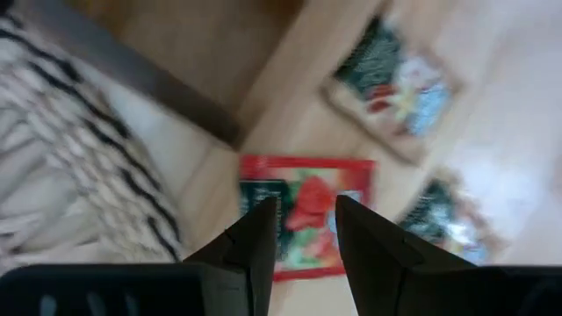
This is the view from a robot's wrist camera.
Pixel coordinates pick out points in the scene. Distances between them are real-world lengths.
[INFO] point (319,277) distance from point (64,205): 12.8 centimeters
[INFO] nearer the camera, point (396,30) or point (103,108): point (103,108)
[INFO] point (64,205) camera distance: 11.9 centimeters
